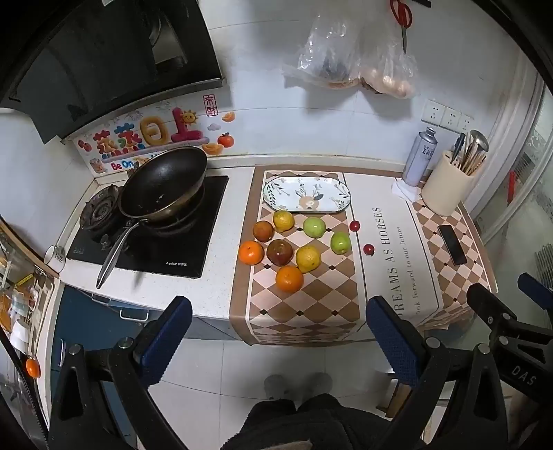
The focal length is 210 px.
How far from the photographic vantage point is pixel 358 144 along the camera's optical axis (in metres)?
0.694

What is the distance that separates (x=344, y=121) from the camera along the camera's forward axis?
62.2 centimetres

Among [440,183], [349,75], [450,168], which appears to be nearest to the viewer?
[349,75]

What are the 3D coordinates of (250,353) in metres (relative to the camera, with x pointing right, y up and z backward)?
(-0.161, -0.677, -1.078)

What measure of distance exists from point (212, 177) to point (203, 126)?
199 millimetres

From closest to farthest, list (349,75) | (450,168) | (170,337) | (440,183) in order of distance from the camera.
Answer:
(170,337), (349,75), (450,168), (440,183)

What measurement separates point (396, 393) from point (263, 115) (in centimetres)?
144.3

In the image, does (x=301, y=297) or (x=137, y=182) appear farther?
(x=137, y=182)

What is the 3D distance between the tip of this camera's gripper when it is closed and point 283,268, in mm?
363

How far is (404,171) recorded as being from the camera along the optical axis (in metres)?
0.718

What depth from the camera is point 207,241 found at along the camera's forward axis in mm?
590

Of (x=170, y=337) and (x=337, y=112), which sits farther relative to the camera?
(x=337, y=112)

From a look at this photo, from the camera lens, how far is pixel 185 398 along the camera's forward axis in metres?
0.896

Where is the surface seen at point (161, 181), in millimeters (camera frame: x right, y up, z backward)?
(-414, 191, -653)

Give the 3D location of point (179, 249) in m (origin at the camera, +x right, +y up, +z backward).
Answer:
(-0.288, -0.042, -0.575)

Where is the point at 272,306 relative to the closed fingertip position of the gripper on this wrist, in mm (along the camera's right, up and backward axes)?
(-12, -132, -352)

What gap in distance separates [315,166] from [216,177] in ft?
1.235

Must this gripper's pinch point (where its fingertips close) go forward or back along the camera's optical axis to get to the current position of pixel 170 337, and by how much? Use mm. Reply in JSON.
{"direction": "back", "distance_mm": 46}

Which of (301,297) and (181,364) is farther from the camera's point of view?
(181,364)

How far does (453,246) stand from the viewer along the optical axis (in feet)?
1.759

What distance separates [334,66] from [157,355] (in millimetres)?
589

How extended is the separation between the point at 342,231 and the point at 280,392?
0.905 metres

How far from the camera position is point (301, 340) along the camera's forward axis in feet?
2.009

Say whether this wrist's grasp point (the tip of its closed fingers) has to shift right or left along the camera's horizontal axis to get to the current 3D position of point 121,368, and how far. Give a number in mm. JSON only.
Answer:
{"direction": "left", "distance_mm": 58}

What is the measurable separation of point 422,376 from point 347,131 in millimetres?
758

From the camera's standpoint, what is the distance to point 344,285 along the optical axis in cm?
50.4

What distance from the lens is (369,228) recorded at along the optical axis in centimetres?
60.0
